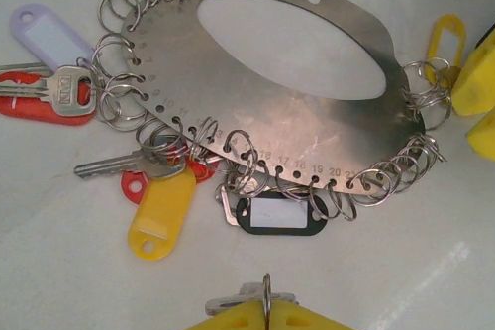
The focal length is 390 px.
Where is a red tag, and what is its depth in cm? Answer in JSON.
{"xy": [28, 108], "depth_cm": 18.1}
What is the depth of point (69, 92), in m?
0.19
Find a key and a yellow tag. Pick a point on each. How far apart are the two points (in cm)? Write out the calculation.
Key: pixel (138, 162), depth: about 18.6 cm
Yellow tag: pixel (157, 222), depth: about 18.1 cm
Offset in the image plane: about 3.0 cm
Depth offset = 18.6 - 18.1 = 0.5 cm
Total distance = sqrt(offset in the image plane^2 + depth offset^2) = sqrt(3.0^2 + 0.5^2) = 3.0 cm
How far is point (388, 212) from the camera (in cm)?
21.1
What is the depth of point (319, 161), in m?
0.20
